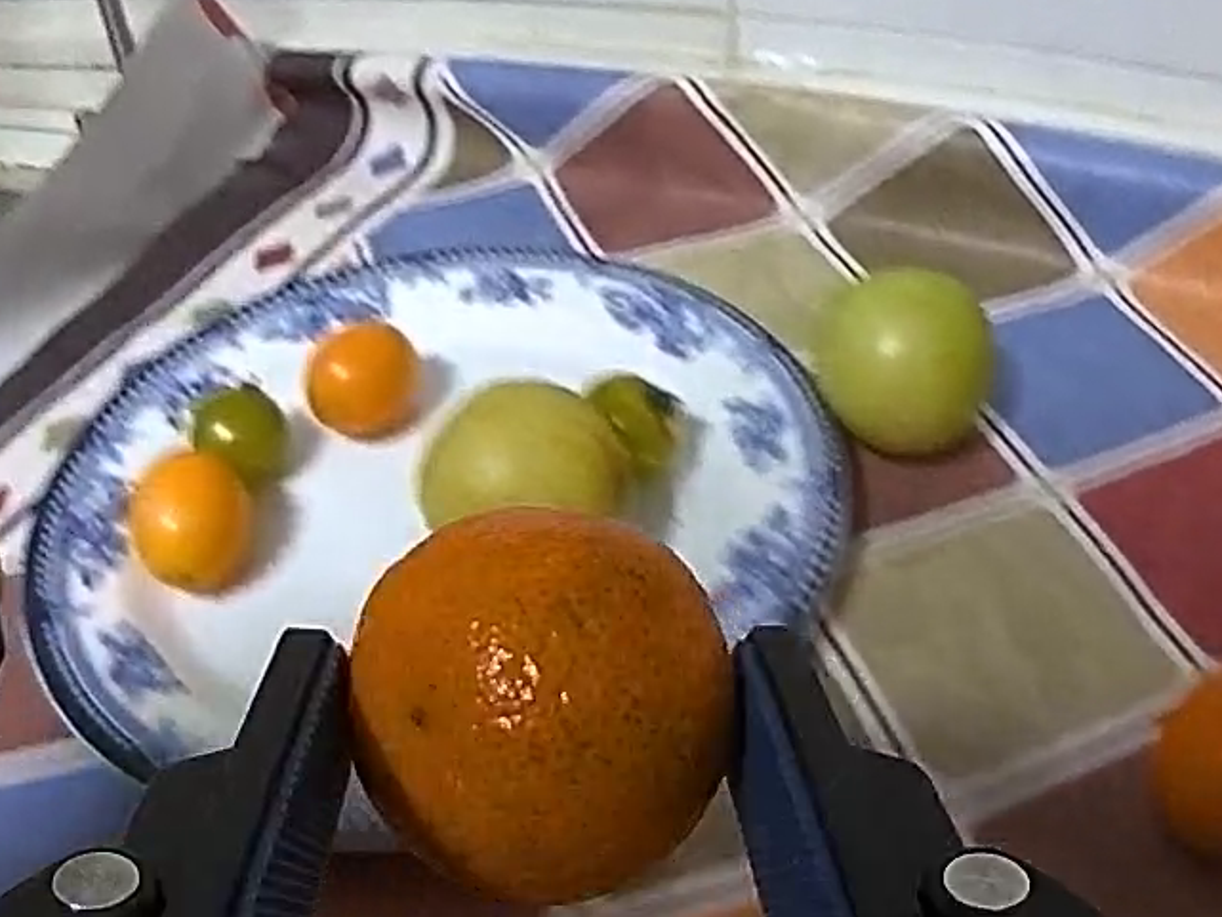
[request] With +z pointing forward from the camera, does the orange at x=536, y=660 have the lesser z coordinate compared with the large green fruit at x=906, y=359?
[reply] Yes.
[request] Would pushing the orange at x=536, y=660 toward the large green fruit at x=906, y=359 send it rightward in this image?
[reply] Yes.
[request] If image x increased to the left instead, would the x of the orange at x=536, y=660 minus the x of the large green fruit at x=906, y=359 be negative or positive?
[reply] Positive.
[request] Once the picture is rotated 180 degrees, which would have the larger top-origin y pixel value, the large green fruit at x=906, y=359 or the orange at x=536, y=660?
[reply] The large green fruit.
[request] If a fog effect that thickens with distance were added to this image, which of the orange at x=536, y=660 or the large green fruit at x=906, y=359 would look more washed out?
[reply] The large green fruit.
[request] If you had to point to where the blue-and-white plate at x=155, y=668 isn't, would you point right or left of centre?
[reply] Right.
